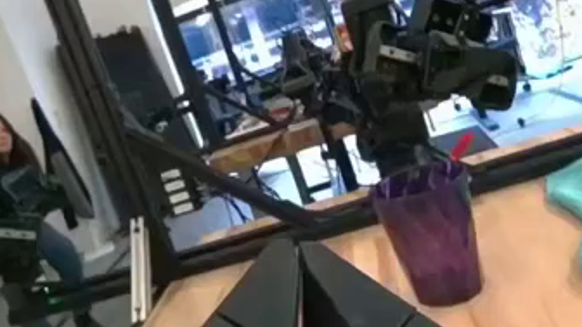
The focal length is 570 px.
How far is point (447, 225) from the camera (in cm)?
48.9
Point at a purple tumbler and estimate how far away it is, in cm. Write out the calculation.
Location: (421, 198)
Edge pixels: (416, 169), (448, 305)
Size in the image = sqrt((448 - 416)^2 + (305 - 169)^2) = 140 px
True size ≈ 12.8 cm
Distance = focal length * true size / size in the image = 570 * 12.8 / 140 = 52.1 cm
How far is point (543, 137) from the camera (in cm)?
84.9
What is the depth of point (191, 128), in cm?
218.6
